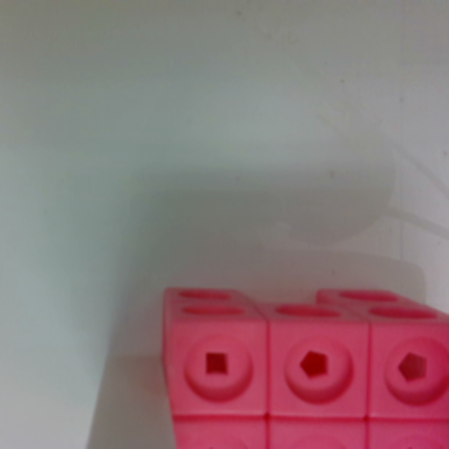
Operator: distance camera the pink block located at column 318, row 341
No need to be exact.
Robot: roughly 11 centimeters
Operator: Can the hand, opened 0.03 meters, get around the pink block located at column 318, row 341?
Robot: yes
